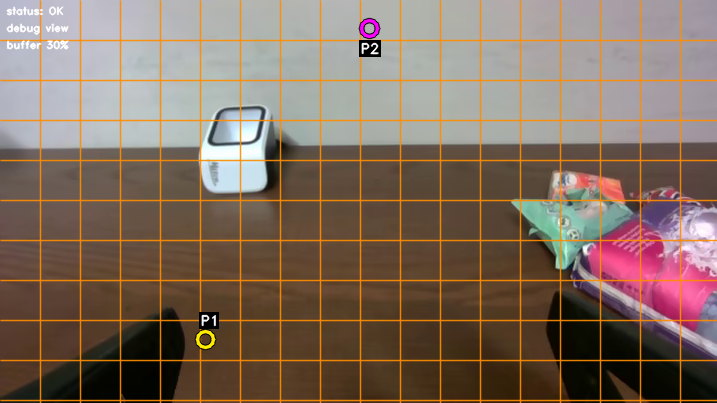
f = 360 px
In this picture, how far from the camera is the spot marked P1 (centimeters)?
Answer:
29.0 centimeters
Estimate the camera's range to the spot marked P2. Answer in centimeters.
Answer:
51.1 centimeters
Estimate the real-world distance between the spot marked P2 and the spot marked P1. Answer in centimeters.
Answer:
44.1 centimeters
